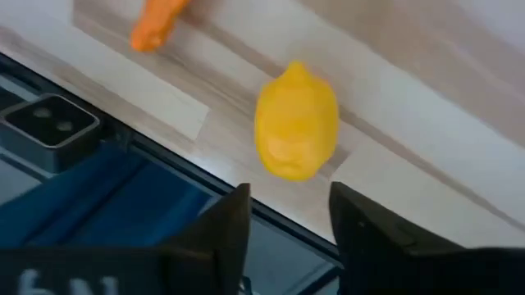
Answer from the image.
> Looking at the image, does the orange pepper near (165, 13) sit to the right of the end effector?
no
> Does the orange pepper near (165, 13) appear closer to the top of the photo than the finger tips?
yes
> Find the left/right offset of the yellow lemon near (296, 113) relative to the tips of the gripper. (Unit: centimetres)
right: 0.5 cm
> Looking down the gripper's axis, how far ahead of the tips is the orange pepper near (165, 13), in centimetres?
about 6.2 cm
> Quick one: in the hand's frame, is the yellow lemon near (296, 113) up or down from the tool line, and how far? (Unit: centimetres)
up: 2.6 cm
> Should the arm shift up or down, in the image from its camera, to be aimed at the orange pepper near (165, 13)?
up
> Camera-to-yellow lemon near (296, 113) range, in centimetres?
about 13.3 cm
